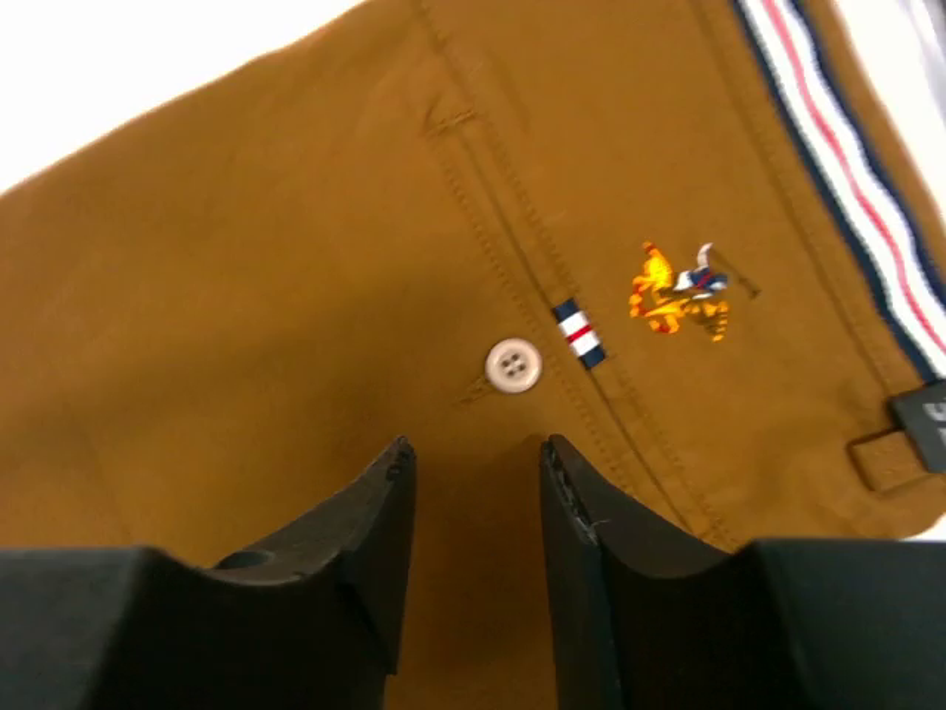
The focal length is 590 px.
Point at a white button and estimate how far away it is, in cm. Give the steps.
Location: (513, 363)
Edge pixels: (494, 386), (533, 346)
Size in the image = sqrt((533 - 494)^2 + (386 - 346)^2) = 56 px
Actual size: about 1.5 cm
Depth = focal length * actual size / size in the image = 590 * 1.5 / 56 = 15.8 cm
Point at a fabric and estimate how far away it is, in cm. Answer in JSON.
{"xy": [266, 296], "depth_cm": 15.5}
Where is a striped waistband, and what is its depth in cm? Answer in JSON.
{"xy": [844, 163], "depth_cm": 14.8}
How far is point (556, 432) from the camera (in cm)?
15.6
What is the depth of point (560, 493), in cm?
10.6
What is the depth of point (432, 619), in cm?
16.2
